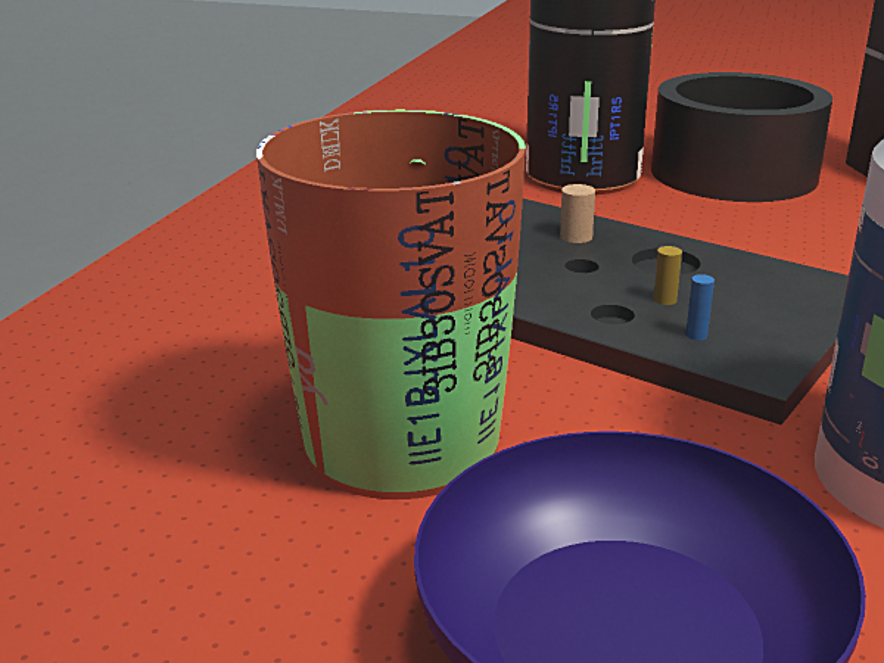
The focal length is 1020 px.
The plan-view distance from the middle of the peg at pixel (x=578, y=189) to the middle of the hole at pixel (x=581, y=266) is 34 mm.
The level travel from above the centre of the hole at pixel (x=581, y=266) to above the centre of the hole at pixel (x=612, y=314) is 49 mm.
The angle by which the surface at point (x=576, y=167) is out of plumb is 0 deg.
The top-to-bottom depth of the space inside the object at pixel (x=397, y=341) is 97 mm.
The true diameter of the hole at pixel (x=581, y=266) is 15 mm.
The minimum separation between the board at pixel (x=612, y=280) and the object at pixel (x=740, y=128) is 82 mm.
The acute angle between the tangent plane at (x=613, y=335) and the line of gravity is 90 deg.
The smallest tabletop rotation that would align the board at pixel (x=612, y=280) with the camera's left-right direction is 37 deg.
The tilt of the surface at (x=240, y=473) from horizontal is 0 deg.
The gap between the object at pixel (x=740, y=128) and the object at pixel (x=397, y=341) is 226 mm.
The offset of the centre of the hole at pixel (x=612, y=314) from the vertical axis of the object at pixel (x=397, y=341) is 111 mm.
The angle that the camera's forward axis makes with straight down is 63 deg.
